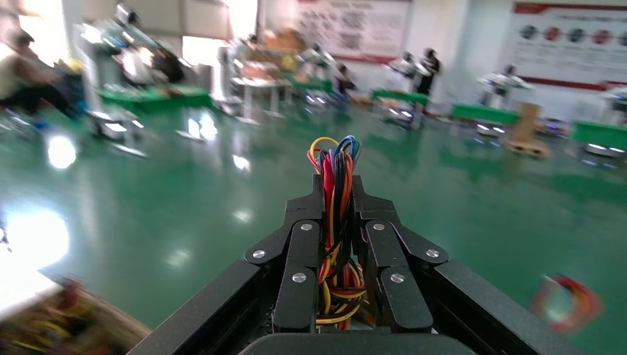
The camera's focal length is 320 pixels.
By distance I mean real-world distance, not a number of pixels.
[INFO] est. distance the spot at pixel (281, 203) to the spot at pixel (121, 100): 1946 mm
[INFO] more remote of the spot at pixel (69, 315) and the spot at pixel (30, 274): the spot at pixel (30, 274)
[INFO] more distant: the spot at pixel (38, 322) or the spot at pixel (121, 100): the spot at pixel (121, 100)
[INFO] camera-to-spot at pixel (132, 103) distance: 3152 mm
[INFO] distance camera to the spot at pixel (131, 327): 443 mm
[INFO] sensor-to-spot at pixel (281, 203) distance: 2754 mm
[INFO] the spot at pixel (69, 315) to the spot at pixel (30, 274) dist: 630 mm
